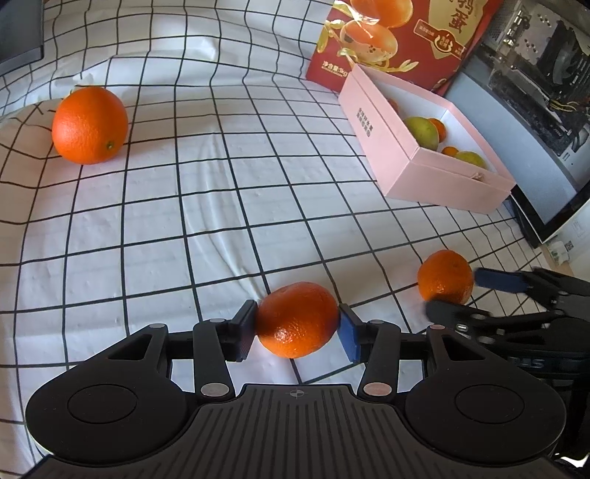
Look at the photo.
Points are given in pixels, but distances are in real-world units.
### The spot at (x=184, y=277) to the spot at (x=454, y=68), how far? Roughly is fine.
49 cm

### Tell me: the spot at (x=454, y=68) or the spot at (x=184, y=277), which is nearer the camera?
the spot at (x=184, y=277)

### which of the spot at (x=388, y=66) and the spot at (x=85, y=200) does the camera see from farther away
the spot at (x=388, y=66)

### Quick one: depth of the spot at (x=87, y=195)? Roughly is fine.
18 cm

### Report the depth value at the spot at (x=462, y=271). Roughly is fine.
19 cm

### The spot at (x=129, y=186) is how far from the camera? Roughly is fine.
19 cm

